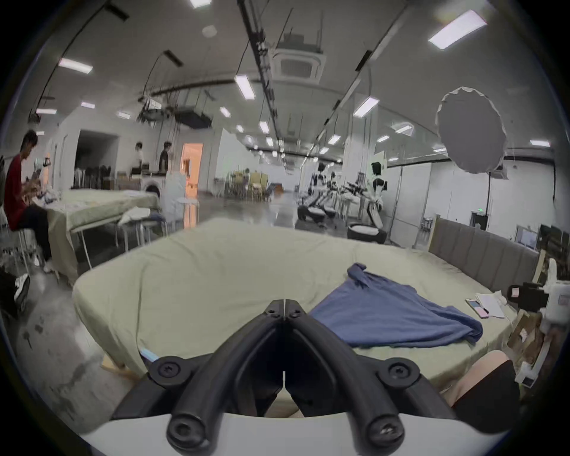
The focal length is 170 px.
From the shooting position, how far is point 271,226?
1.254 metres

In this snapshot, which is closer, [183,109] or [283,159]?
[183,109]

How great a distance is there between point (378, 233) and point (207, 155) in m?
7.330

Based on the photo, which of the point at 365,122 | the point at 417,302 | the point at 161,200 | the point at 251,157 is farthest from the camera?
the point at 251,157

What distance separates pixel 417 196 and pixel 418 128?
6.751m

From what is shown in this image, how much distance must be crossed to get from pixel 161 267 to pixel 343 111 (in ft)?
27.145

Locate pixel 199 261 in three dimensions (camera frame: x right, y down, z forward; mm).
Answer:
(-312, 120, 557)

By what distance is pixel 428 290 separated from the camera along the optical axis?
0.550 metres

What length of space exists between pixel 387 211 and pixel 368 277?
12.560 ft

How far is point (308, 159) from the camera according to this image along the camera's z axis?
26.932ft

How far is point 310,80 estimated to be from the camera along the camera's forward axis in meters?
2.727

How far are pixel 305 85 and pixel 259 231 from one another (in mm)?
7295

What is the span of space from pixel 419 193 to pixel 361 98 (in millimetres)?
5347

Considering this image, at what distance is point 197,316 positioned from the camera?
308mm

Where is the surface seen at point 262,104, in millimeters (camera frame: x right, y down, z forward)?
(-1073, -5868, 6565)

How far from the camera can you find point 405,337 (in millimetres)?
290

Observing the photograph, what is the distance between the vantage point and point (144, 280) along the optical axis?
0.359 m

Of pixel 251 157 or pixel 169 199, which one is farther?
pixel 251 157

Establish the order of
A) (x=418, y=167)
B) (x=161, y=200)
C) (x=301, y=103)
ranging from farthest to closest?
(x=301, y=103), (x=418, y=167), (x=161, y=200)

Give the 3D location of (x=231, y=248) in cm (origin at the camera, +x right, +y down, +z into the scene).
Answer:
(-24.2, 8.9, 73.5)

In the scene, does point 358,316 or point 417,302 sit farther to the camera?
point 417,302

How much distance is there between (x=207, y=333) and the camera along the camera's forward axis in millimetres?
271

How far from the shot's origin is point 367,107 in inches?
137.07
